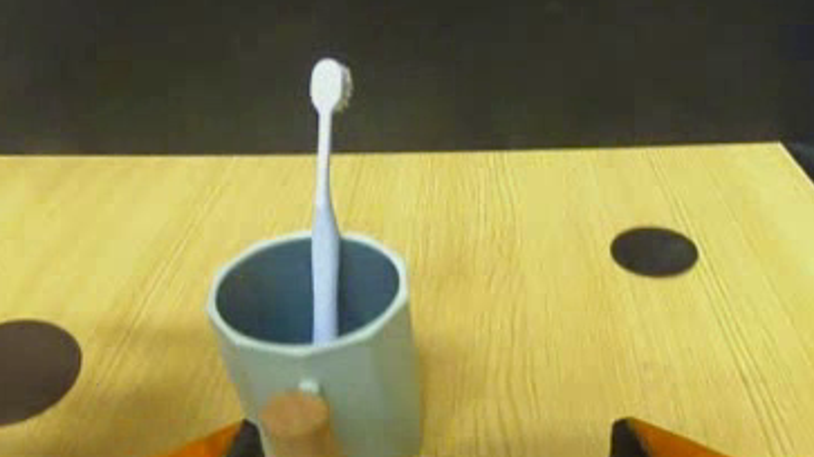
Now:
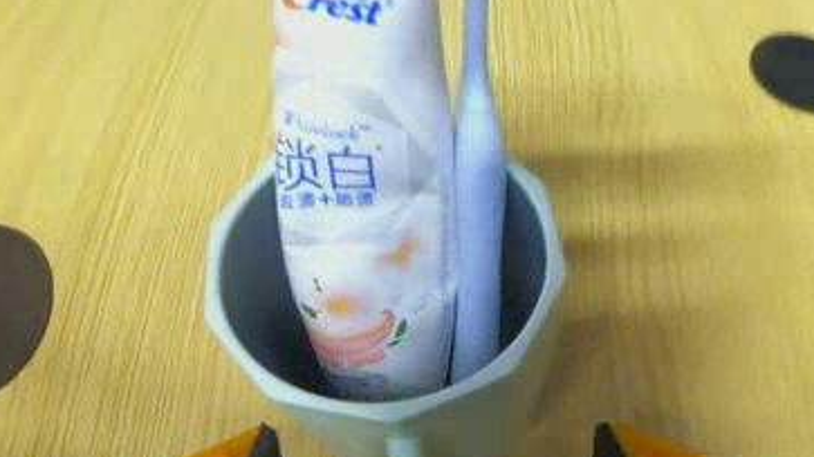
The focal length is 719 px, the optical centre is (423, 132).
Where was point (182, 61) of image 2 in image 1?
[193, 237]
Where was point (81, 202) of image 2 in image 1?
[109, 314]
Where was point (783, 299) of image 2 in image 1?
[611, 393]
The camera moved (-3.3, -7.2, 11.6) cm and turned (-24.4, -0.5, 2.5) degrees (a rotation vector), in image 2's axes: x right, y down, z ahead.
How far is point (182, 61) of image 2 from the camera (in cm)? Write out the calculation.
Same point in image 1: (193, 237)
Lens distortion: too large to triangulate
Depth by eye: about 34.1 cm
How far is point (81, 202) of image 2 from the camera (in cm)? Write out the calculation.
Same point in image 1: (109, 314)
Lens distortion: too large to triangulate
Depth by eye: about 28.4 cm
